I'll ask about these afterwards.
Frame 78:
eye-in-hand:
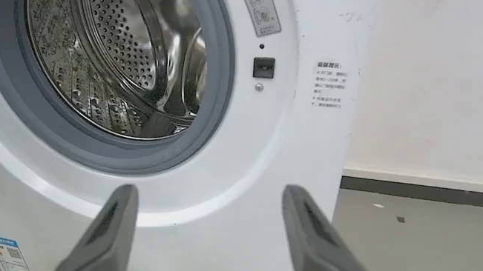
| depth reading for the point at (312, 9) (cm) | 35 |
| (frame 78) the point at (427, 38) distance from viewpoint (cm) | 83 |
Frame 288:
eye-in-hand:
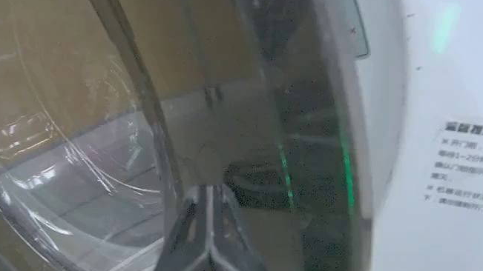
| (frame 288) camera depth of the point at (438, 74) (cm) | 18 |
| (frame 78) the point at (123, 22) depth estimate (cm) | 79 |
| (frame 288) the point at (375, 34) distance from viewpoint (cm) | 19 |
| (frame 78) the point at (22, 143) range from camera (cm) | 52 |
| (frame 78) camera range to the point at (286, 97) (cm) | 41 |
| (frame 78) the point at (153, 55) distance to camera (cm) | 82 |
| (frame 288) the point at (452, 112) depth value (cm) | 18 |
